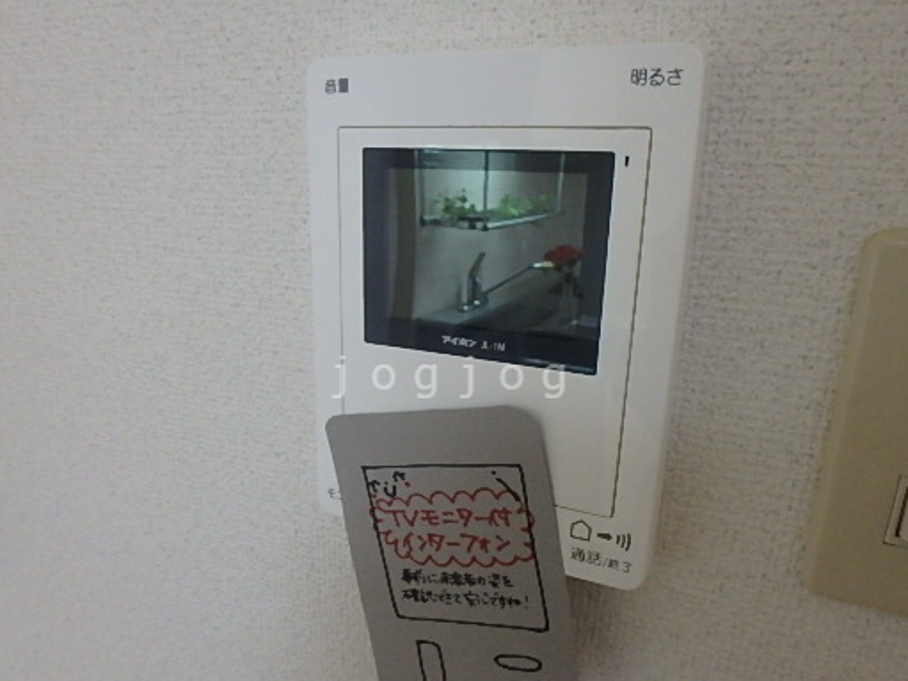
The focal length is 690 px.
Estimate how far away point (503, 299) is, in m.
0.236
